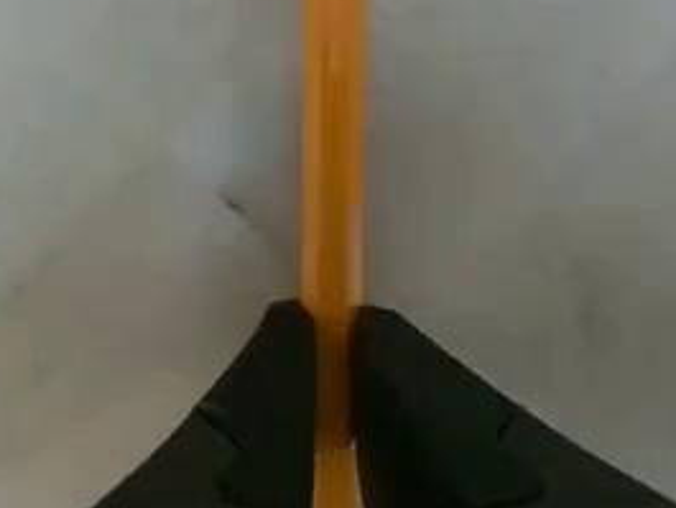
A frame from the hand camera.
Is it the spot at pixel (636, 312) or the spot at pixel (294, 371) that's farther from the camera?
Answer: spot at pixel (636, 312)
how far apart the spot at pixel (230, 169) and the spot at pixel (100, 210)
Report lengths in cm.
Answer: 1.8
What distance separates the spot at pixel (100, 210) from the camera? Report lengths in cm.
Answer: 10.5
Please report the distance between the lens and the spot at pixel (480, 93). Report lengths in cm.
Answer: 10.3
